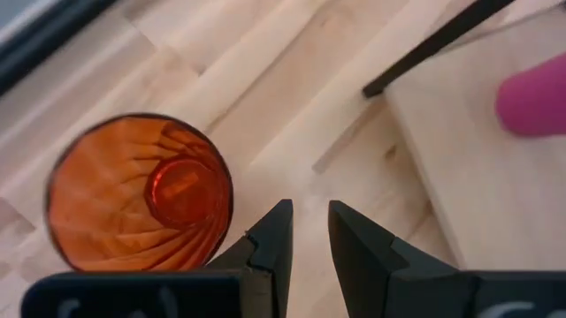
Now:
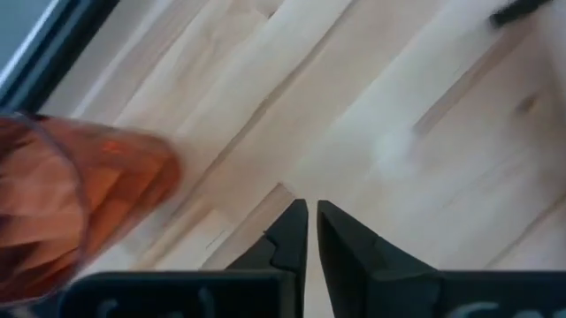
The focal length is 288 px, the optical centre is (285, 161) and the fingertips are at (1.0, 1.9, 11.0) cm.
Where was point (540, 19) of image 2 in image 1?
[388, 98]
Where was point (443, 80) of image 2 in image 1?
[334, 132]
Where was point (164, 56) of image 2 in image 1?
[101, 101]
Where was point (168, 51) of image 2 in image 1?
[105, 97]
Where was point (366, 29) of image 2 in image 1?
[278, 88]
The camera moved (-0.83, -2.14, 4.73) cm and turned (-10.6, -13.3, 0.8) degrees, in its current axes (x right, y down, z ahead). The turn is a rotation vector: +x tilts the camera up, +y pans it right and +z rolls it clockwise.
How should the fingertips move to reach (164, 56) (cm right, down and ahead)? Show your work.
In image 1: (101, 101)
Lens distortion: small, but there's too little parallax to triangulate reliably
Depth ~ 24.9 cm
Right of the camera = (x - centre x) * depth / focal length = (164 - 285) * 24.9 / 288 = -10.5 cm
Down from the camera = (y - centre y) * depth / focal length = (56 - 161) * 24.9 / 288 = -9.1 cm
Offset = (right, down, depth) - fingertips = (-10.5, -9.1, 24.9) - (1.0, 1.9, 11.0) = (-11.5, -11.0, 13.9) cm
If I closed now, would that point be between the fingertips? no
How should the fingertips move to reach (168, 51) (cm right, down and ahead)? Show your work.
In image 1: (105, 97)
Lens distortion: small, but there's too little parallax to triangulate reliably
Depth ~ 24.9 cm
Right of the camera ~ -10.2 cm
Down from the camera ~ -9.7 cm
Offset = (right, down, depth) - fingertips = (-10.2, -9.7, 24.9) - (1.0, 1.9, 11.0) = (-11.2, -11.6, 13.9) cm
If I closed now, would that point be between the fingertips? no
